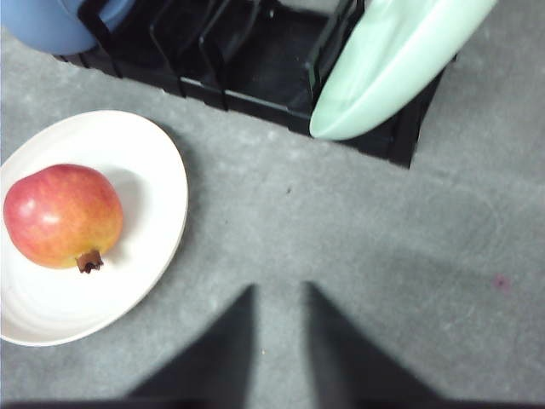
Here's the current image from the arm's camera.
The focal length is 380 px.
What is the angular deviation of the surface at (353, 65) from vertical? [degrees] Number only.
65
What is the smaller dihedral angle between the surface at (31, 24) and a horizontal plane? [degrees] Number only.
71
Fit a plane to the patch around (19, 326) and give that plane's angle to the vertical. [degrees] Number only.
37
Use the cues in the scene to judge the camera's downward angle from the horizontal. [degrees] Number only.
63
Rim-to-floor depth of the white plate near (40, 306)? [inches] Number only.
1
